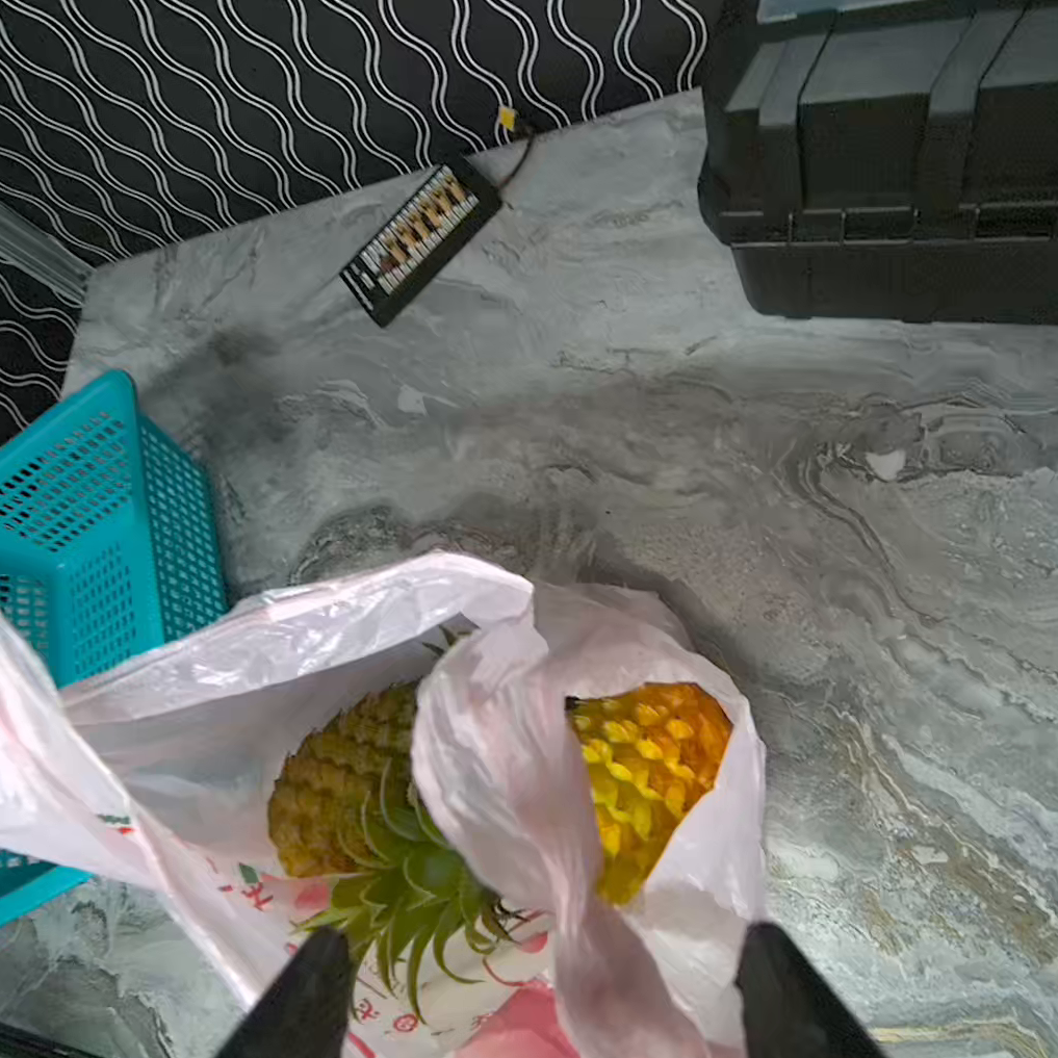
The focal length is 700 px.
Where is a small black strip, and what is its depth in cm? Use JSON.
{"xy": [420, 240], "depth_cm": 60.2}
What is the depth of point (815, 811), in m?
0.391
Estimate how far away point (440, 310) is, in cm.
59.1
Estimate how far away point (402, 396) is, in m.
0.582
